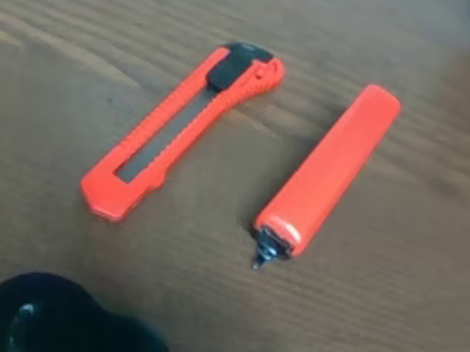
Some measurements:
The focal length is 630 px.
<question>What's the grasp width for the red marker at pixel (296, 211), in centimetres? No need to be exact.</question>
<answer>Around 2cm.</answer>
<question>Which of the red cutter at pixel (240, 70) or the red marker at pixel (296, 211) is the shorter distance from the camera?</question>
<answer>The red marker.</answer>
